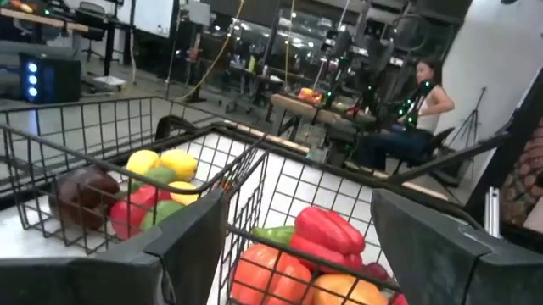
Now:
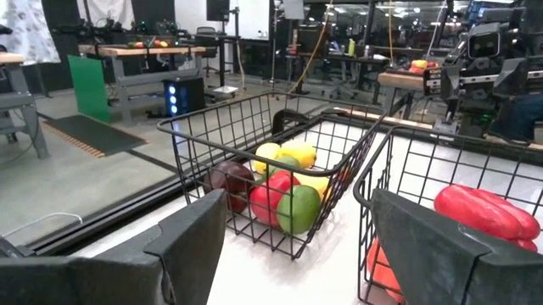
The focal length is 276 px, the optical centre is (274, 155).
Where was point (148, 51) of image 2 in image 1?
[1, 11]
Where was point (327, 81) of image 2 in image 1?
[225, 92]
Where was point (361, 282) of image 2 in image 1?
[220, 299]
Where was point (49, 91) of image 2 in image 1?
out of view
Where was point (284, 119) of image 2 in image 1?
[170, 126]
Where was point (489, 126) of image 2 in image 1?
[349, 155]
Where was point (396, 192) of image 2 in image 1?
[267, 209]
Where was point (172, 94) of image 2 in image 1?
[32, 73]
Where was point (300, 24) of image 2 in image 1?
[204, 30]
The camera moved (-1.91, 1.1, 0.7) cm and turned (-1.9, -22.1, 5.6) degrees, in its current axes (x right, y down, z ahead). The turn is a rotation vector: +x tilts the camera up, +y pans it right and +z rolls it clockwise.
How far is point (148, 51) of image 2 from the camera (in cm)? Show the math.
Same point in image 1: (1, 11)
Lens distortion: small
Without the rotation = (1, 11) rotated by (1.9, 22.1, -5.6) degrees = (148, 52)
Parallax in y = 52 - 51 = 1 px, too small to triangulate
Depth ≈ 275.3 cm
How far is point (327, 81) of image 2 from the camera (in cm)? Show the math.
Same point in image 1: (225, 92)
Lens distortion: small
Without the rotation = (225, 92) rotated by (1.9, 22.1, -5.6) degrees = (326, 82)
Parallax in x = 326 - 327 = -1 px, too small to triangulate
Depth ≈ 434.9 cm
